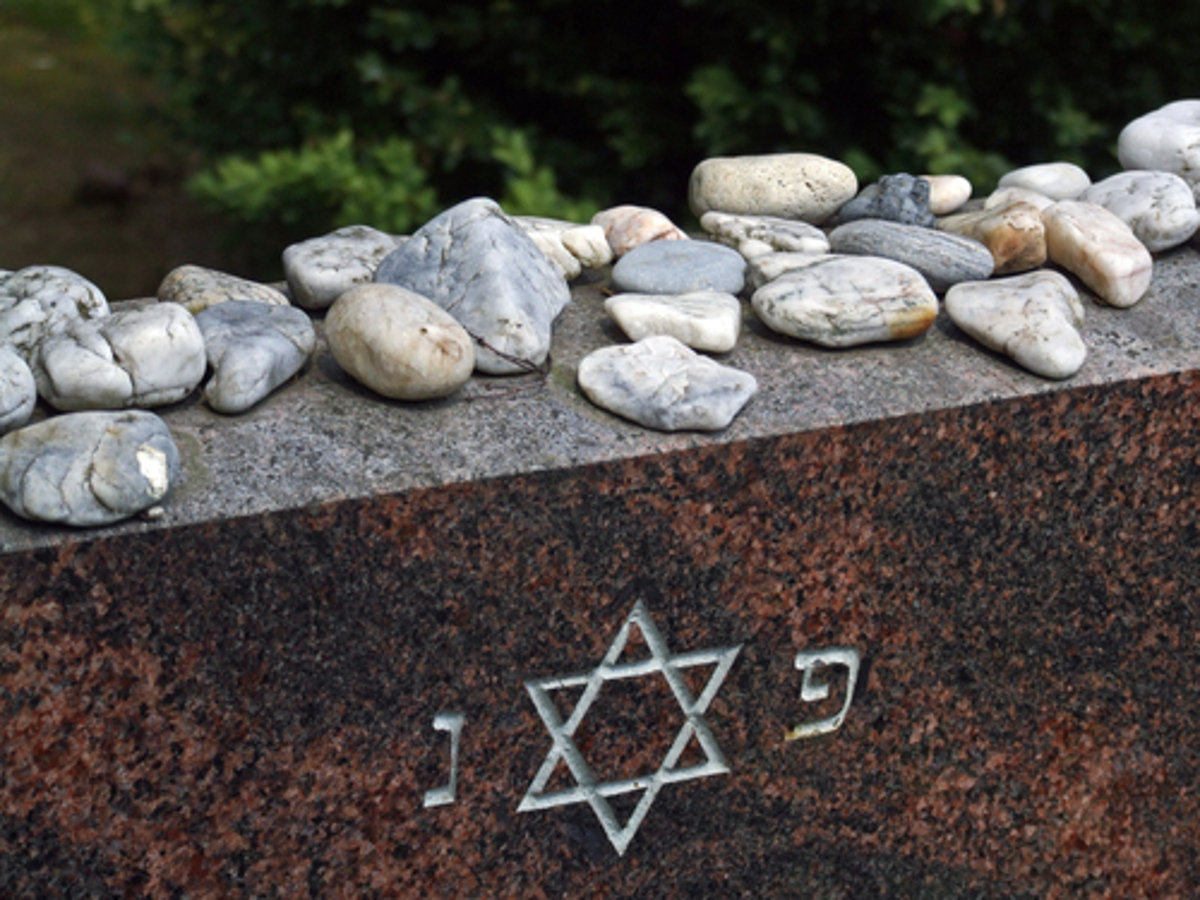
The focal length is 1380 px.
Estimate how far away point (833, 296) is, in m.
1.94
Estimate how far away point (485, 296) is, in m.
1.93
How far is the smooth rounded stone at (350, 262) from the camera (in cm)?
204.1
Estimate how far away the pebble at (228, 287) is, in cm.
202.0
